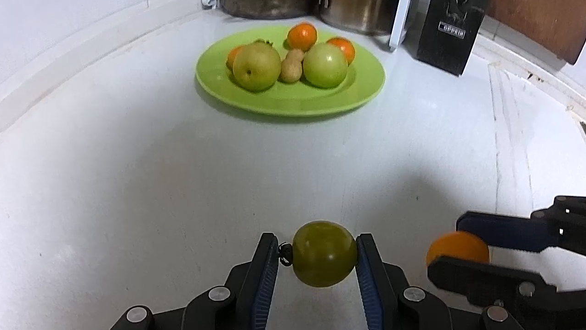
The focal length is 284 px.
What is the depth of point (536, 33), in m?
0.38
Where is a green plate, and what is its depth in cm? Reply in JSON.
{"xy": [366, 87], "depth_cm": 29.2}
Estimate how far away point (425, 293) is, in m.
0.08
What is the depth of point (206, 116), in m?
0.26
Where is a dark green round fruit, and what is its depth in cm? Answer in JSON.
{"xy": [324, 254], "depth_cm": 10.5}
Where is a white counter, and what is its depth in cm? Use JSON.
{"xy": [135, 179], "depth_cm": 19.6}
